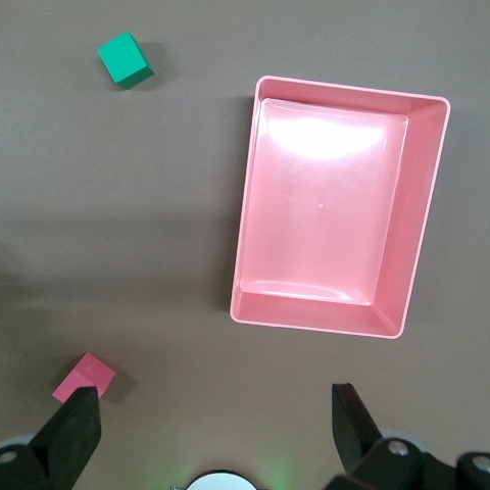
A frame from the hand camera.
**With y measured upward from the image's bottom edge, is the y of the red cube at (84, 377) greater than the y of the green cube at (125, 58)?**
no

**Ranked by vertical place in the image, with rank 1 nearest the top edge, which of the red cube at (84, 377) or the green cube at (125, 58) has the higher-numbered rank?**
the red cube

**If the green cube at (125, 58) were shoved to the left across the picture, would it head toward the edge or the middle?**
the edge

